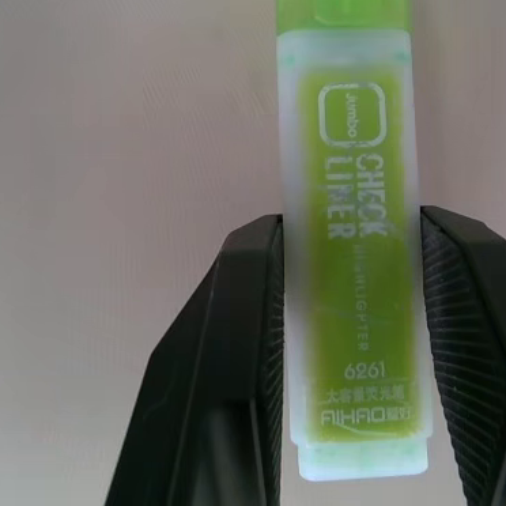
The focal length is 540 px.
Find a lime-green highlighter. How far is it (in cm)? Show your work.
Pixel: (358, 339)
Edges: (283, 173), (416, 166)
Size in pixels = √((416 - 283)² + (173 - 166)²) = 133 px
Actual size ≈ 2.2 cm
Depth = focal length × actual size / size in pixels = 540 × 2.2 / 133 = 8.9 cm
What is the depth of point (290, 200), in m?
0.09
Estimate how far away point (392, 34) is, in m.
0.09
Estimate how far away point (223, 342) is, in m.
0.06
